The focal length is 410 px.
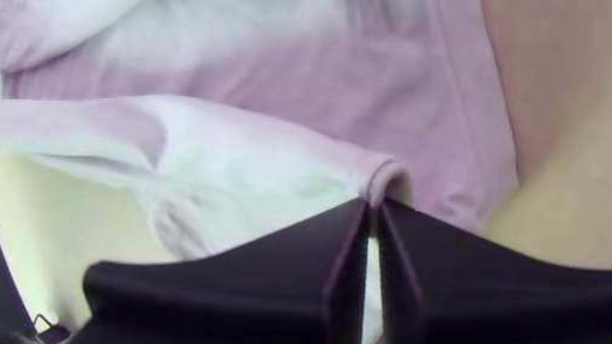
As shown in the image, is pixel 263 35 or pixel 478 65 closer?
pixel 478 65

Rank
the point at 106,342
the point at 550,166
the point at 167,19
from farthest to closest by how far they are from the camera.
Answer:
the point at 167,19
the point at 550,166
the point at 106,342

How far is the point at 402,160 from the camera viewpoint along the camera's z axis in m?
0.202

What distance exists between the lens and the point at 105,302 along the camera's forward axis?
0.045 meters

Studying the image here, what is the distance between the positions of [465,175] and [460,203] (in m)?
0.014

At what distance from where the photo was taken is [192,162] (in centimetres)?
19.7

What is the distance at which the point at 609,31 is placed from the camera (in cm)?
13.5

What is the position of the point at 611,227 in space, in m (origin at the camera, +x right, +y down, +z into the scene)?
(0.146, 0.034, 0.161)

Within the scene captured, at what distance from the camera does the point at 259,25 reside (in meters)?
0.218

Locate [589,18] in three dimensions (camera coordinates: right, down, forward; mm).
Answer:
(122, -63, 138)

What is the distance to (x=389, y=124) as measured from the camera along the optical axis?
200 millimetres

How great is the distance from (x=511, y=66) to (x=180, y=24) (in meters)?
0.198

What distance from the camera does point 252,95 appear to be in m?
0.234

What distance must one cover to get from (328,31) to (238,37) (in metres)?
0.059

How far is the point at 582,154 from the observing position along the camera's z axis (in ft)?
0.521

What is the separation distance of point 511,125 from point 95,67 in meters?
0.307

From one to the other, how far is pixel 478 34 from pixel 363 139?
0.078m

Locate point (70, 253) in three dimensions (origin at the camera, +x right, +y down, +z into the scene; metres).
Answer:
(-0.300, 0.114, 0.455)

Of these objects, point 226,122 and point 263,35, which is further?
point 263,35

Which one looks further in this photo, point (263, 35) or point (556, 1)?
point (263, 35)

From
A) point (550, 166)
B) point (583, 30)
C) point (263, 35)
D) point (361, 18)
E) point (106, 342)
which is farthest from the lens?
point (263, 35)

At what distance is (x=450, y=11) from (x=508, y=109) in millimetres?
53

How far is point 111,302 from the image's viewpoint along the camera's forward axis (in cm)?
4.4
